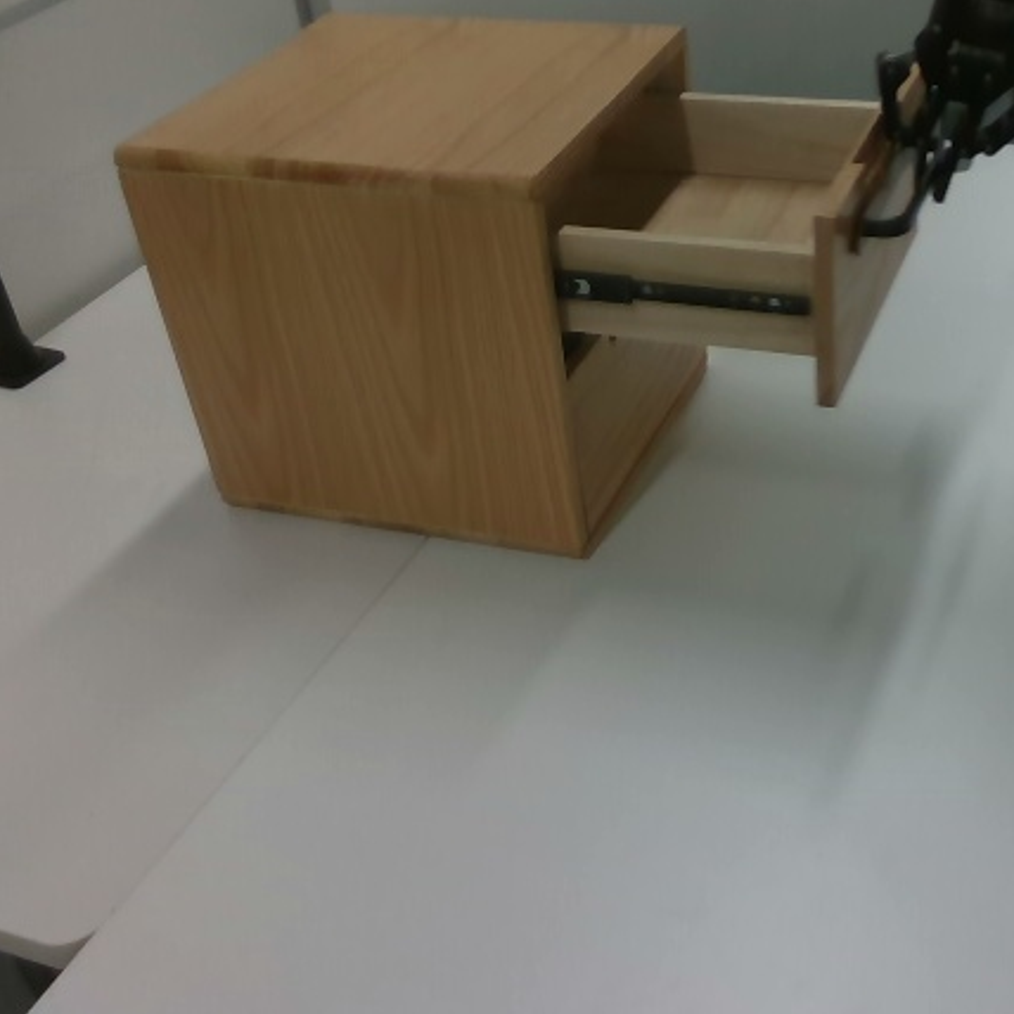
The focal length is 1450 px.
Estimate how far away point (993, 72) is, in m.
1.056
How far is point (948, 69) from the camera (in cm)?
104.7
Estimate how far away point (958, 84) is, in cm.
106.1
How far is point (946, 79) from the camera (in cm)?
105.1
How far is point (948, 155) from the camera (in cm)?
110.2
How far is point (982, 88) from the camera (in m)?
1.054
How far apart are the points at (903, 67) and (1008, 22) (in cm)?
8.4
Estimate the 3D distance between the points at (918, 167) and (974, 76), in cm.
7.8
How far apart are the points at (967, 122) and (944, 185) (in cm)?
5.3
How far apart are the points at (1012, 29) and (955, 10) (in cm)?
4.2
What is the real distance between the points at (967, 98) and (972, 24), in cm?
6.5
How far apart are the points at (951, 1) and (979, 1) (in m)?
0.022
